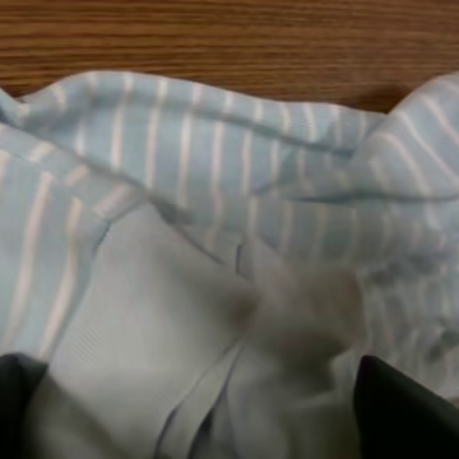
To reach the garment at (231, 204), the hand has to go right.
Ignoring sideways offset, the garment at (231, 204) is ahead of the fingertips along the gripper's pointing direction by 38 mm.
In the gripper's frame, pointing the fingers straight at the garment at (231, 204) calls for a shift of 12 mm to the right and 27 mm up.
